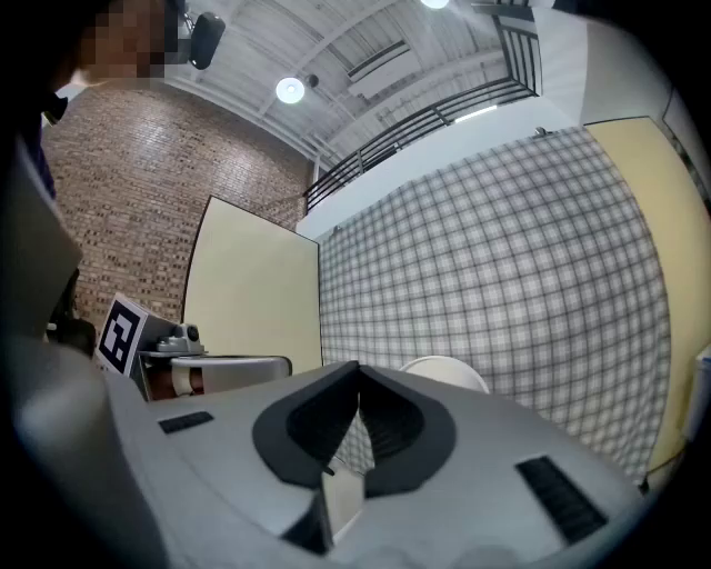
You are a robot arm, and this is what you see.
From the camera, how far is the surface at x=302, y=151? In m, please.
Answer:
3.419 m
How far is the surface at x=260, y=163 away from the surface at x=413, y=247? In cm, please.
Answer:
351.5 cm
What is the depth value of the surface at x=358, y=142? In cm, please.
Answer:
331.3 cm
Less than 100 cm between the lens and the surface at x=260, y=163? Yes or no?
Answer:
No
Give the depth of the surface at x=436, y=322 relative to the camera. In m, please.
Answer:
0.636 m
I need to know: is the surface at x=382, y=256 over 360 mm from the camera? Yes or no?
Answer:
Yes
